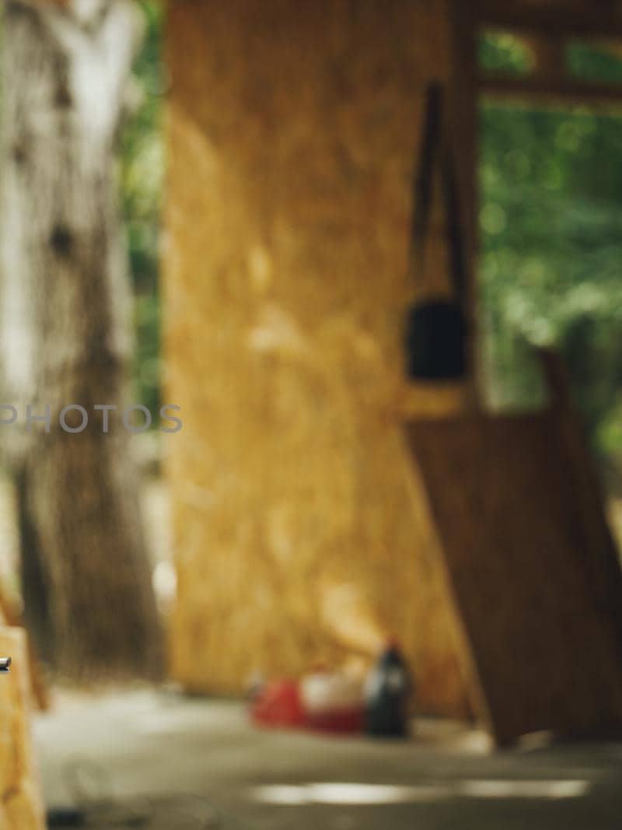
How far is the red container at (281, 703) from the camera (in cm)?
1408.6
